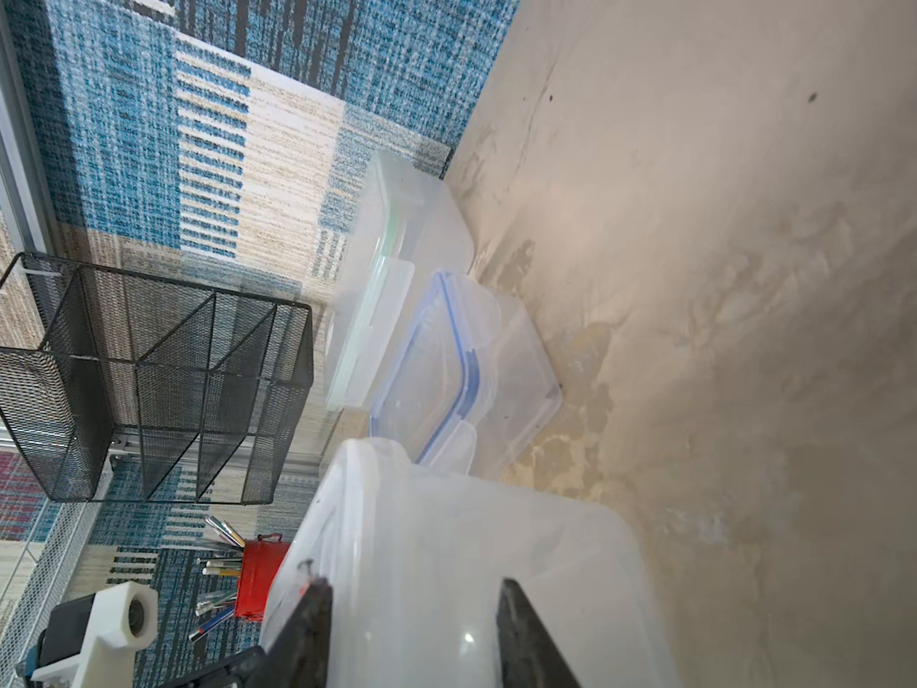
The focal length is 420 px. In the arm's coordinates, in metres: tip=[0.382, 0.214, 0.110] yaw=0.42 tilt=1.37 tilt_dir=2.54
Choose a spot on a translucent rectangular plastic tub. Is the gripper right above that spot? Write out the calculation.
Translucent rectangular plastic tub: pixel (467, 403)
Going straight down, the gripper lands at: (416, 609)
Error right in the image ~ -0.043 m, ignoring height (the point only appears right of the landing spot because of the viewpoint)
Error up in the image ~ 0.075 m
Image right, in the arm's axes = (cos(yaw), sin(yaw)) = (cos(0.42), sin(0.42)) = (0.913, 0.408)
Image up, in the arm's axes = (-sin(yaw), cos(yaw)) = (-0.408, 0.913)
Move = error right * image right + error up * image up = -0.043 * (0.913, 0.408) + 0.075 * (-0.408, 0.913) = (-0.070, 0.051) m
New position = tip + move = (0.382, 0.214) + (-0.070, 0.051) = (0.312, 0.265) m
Length of the move = sqrt((-0.070)**2 + 0.051**2) = 0.087 m
Lined up (within 0.02 m)? 0.087 >= 0.02, so no
